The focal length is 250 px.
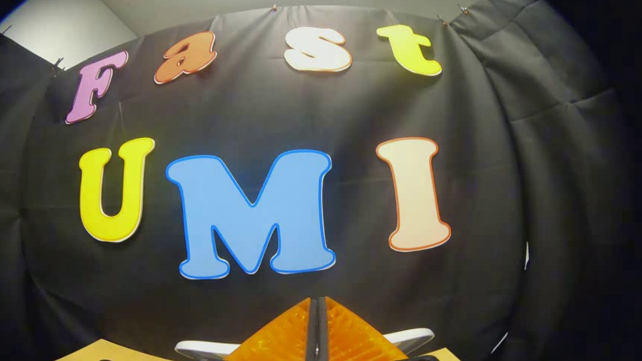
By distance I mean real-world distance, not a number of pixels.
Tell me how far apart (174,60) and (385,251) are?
2.743 ft

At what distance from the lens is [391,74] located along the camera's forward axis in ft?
1.890

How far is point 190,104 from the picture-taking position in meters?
0.513

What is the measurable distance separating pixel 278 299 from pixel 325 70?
62.4cm

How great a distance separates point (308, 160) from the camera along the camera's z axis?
50.3 centimetres

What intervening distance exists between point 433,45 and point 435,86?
22.3 cm

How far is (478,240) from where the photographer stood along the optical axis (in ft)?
1.669

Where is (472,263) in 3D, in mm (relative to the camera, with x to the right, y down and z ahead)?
(396, 235, 498)

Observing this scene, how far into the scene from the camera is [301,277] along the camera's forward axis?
455 millimetres

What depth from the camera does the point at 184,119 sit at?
503 millimetres

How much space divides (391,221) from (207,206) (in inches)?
15.54

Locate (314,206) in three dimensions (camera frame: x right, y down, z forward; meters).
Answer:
(-0.013, 0.059, 0.485)

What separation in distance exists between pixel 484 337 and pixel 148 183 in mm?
1083

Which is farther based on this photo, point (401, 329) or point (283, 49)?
point (283, 49)

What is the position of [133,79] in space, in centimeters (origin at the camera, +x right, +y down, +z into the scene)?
(-59.2, -38.8, 52.3)

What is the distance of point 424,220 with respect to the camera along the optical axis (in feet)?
1.654

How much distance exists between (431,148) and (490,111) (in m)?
0.273

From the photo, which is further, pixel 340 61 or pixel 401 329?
pixel 340 61

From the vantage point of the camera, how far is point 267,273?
17.72 inches

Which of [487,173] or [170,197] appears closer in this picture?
[170,197]

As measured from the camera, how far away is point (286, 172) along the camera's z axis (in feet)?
1.616
